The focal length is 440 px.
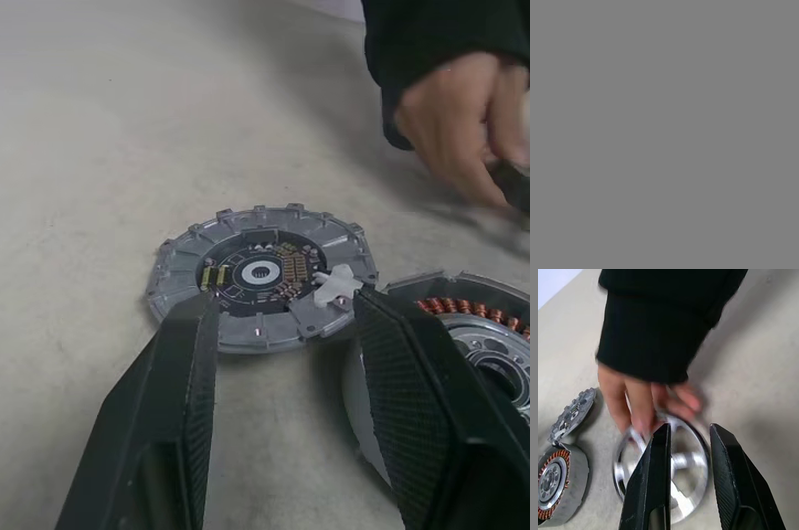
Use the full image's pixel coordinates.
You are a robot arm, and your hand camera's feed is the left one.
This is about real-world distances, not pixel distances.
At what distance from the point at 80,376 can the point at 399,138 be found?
208 mm

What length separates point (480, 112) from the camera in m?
0.20

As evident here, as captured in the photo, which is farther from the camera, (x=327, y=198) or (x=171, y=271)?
(x=327, y=198)

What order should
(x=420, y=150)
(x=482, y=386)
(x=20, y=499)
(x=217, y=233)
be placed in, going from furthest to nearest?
(x=420, y=150) → (x=217, y=233) → (x=20, y=499) → (x=482, y=386)

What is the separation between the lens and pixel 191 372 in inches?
2.71

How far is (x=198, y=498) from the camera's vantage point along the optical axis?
2.78 inches

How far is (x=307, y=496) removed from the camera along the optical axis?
0.371 ft

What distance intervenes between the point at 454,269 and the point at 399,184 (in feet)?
0.25

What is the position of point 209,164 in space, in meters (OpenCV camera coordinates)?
(-0.032, -0.058, 0.247)

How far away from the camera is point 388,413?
88mm

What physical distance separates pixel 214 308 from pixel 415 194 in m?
0.18

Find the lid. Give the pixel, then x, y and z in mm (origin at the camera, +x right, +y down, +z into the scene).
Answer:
(262, 271), at (-1, 2, 161)

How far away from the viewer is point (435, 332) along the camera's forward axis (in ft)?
0.26

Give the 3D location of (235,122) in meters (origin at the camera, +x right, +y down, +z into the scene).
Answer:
(-0.021, -0.100, 0.300)

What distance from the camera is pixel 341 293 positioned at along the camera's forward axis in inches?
5.54

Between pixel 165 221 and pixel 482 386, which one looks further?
pixel 165 221

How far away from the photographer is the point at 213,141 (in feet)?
0.89

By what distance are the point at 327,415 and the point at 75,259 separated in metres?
0.12
